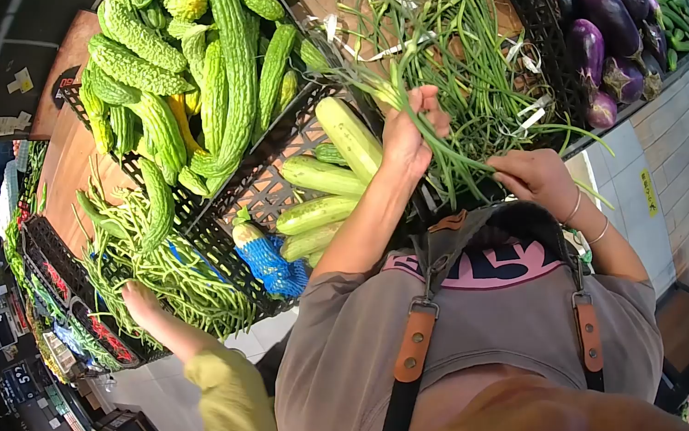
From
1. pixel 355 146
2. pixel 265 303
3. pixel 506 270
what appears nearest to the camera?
pixel 506 270

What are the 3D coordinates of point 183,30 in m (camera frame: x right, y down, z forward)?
(-0.243, -0.287, 0.314)

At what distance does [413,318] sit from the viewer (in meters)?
0.221

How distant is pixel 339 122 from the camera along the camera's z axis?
436 millimetres

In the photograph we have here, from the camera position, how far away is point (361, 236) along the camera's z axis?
14.04 inches

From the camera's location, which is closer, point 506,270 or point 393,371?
point 393,371

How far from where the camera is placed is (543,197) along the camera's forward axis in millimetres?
267

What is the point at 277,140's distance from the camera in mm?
526

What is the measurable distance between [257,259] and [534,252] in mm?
497

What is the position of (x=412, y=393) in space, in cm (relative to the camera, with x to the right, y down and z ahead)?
(4.9, 12.6, 17.0)

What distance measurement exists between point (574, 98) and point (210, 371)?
812 millimetres

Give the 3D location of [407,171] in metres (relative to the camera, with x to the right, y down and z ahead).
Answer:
(0.073, -0.052, 0.327)

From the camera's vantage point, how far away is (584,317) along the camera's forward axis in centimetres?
16.5

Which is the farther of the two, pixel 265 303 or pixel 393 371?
pixel 265 303

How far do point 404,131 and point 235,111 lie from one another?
0.776ft

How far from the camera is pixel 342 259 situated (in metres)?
0.366

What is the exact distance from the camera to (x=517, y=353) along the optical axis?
166mm

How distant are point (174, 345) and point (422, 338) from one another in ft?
1.605

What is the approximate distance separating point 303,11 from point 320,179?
12.45 inches

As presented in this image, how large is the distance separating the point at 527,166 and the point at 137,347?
1.224 meters

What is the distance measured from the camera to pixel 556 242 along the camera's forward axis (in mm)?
215

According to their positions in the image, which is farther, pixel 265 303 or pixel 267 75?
pixel 265 303

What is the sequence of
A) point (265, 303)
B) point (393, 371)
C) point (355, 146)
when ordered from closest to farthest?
point (393, 371), point (355, 146), point (265, 303)
